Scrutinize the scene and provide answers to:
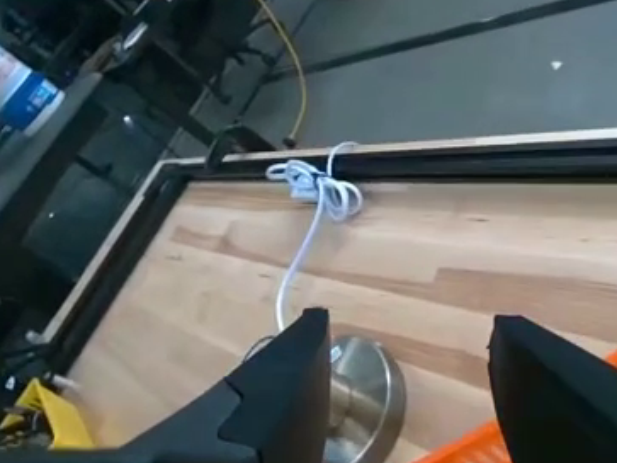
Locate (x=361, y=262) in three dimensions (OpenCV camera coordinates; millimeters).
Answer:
(43, 25, 445)

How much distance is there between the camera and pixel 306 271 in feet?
1.619

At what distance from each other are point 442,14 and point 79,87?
1806 mm

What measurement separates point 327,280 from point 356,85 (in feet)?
7.383

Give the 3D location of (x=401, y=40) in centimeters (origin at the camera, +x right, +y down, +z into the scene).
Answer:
(43.7, -88.7, 253.5)

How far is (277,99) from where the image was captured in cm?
319.1

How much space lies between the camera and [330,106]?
264.2cm

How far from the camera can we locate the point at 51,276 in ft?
3.495

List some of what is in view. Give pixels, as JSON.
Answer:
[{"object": "thin white coiled cable", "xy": [305, 177]}]

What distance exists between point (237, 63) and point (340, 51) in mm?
979

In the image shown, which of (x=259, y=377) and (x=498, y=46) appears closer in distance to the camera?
(x=259, y=377)

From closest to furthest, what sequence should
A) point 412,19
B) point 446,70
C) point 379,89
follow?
point 446,70 < point 379,89 < point 412,19

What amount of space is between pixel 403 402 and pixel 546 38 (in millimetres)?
1825

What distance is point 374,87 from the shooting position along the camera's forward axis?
2.443 metres

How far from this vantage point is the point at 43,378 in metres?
0.723

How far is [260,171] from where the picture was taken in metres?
0.645

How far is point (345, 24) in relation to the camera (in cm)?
309.3

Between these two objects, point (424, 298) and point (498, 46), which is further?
point (498, 46)
